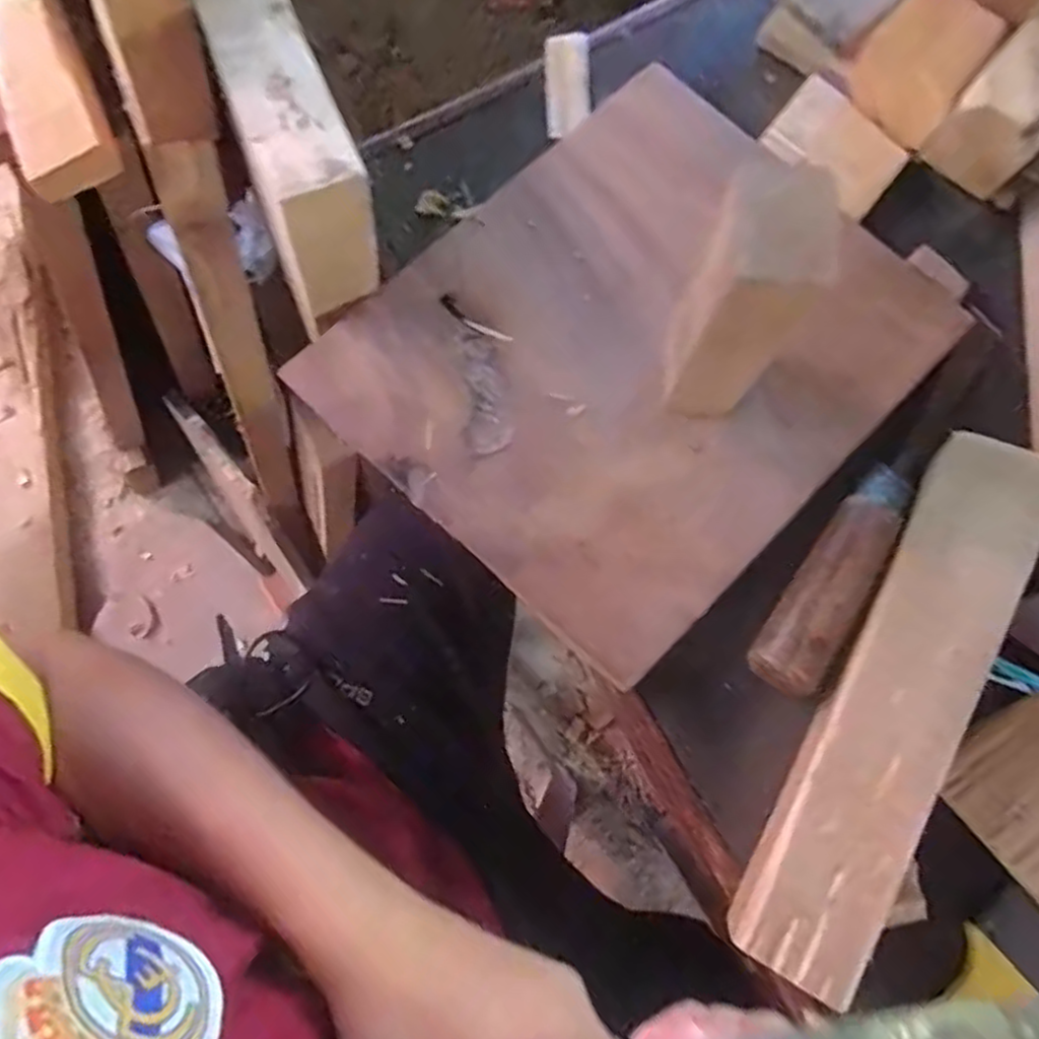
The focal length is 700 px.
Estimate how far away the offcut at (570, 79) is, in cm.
40.0
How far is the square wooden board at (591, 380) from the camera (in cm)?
34.4
